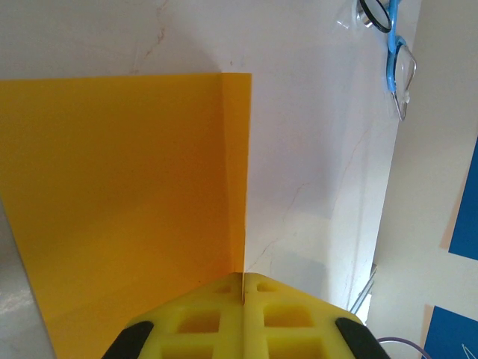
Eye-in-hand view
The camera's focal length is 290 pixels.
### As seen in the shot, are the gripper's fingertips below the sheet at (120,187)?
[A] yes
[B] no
A

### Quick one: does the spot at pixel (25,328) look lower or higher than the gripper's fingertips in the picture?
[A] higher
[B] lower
B

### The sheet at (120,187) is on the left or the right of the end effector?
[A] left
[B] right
A

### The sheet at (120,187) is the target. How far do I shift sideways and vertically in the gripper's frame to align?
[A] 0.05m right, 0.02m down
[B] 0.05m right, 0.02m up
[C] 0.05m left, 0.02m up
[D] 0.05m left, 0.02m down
C

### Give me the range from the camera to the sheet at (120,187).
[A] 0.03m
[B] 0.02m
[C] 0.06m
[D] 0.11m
D

